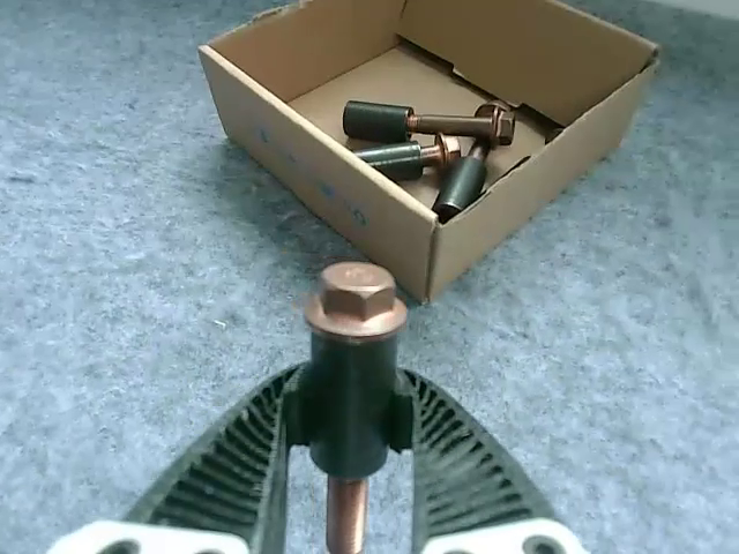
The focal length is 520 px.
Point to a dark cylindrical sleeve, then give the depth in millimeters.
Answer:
[345,433], 109 millimeters

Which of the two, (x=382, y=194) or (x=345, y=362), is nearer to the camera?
(x=345, y=362)

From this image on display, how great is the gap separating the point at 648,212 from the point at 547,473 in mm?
140

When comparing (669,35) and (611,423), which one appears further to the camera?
(669,35)

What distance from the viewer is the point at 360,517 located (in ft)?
0.396

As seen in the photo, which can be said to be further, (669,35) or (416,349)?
(669,35)

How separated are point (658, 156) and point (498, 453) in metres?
0.238

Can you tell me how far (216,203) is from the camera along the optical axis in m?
0.258

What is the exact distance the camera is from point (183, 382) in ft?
0.658

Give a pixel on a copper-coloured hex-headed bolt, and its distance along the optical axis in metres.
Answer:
(355, 297), 0.095 metres

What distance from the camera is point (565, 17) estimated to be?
25.1cm

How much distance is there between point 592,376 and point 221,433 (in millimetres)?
153

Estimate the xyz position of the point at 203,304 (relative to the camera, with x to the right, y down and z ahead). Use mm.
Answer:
(-76, 11, 222)

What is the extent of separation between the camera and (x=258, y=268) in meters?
0.233

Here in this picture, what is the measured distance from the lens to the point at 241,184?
266mm

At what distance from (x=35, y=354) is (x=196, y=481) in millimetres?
164

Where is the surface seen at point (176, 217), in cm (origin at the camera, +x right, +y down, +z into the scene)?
(-10.0, -2.9, 25.3)

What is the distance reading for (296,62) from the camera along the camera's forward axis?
0.287 meters

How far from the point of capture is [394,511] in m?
0.173
